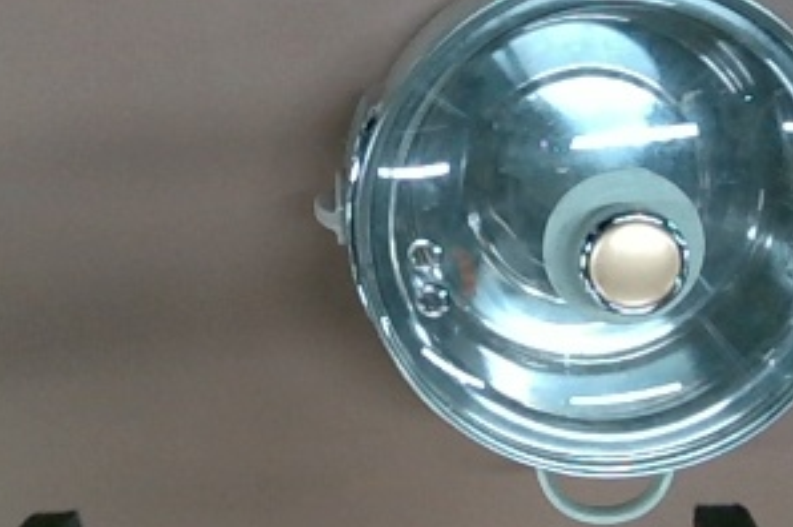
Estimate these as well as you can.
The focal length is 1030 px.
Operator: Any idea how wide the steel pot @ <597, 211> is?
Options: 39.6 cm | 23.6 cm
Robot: 23.6 cm
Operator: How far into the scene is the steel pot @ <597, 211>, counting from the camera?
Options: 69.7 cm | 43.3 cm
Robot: 43.3 cm
